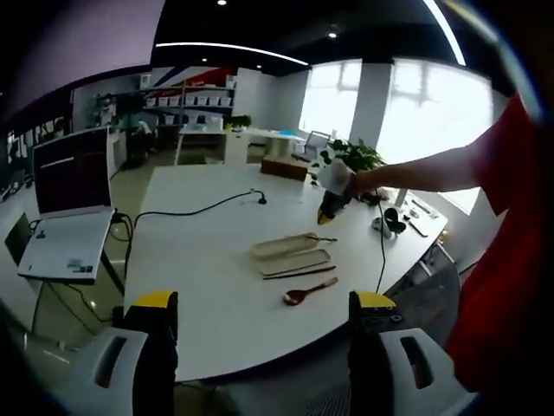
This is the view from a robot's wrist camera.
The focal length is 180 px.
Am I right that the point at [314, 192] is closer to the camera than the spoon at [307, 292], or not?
No
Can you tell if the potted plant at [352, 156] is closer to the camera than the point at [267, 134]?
Yes
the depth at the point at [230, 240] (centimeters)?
Around 57.1cm.
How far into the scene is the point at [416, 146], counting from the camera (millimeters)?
It's about 1856mm away.
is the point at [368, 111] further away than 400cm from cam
No
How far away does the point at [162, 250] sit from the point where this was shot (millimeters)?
It's 470mm away.
